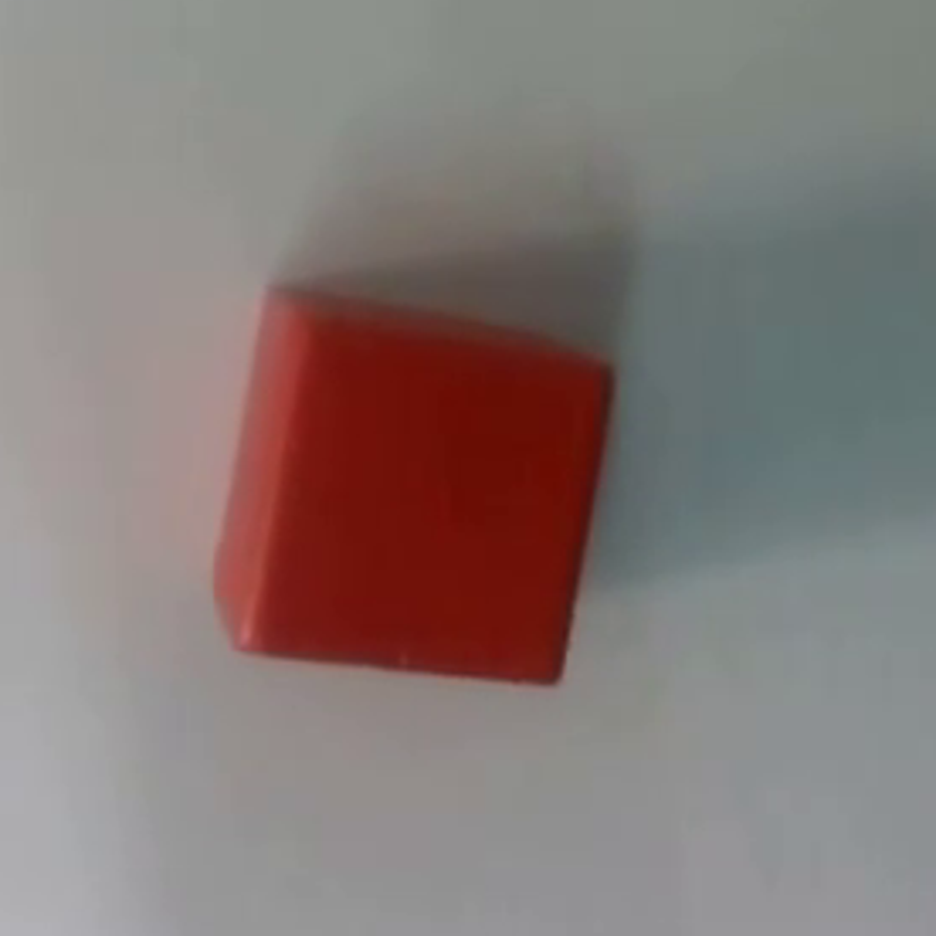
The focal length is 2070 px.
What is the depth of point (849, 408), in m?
0.222
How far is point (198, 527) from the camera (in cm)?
20.0
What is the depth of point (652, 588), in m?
0.216
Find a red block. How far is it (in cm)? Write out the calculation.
Location: (412, 486)
Endpoints: (237, 461), (587, 527)
Size in the image = √((587 - 237)² + (527 - 461)²) = 356 px
True size ≈ 3.3 cm
Distance = focal length × true size / size in the image = 2070 × 3.3 / 356 = 19.2 cm
